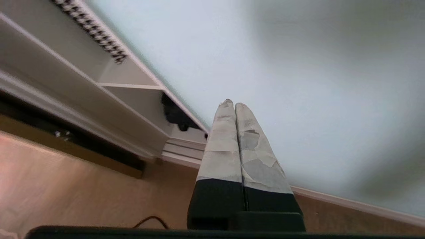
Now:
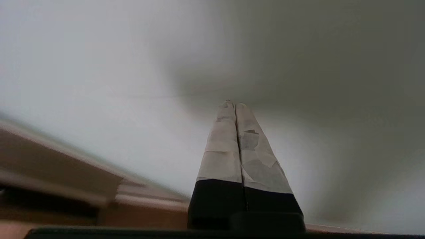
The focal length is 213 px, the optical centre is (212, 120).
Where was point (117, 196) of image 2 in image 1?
[163, 153]
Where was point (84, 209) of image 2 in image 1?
[135, 161]
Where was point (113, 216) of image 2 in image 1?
[158, 170]
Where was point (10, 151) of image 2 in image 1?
[87, 99]
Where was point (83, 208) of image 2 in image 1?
[134, 160]
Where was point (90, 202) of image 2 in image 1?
[139, 156]
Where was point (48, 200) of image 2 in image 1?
[108, 148]
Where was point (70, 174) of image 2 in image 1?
[128, 126]
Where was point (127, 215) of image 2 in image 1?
[170, 171]
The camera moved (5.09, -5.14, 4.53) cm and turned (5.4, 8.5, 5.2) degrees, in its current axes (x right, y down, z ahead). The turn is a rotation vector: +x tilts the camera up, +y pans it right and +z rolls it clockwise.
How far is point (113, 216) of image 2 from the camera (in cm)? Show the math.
In image 1: (158, 170)
Lens distortion: small
Without the rotation = (158, 170) rotated by (-5.4, -8.5, -5.2) degrees = (127, 201)
Disparity in y = 201 - 216 = -15 px
Pixels from centre = 201 - 120 = 81 px
Depth = (focal length × move down - pixels from centre × move ahead) / disparity = (213 × (-5.14) - 81 × 4.53) / (-15) = (-1094.82 - 366.93) / (-15) = -1461.75 / (-15) = 97.5 cm
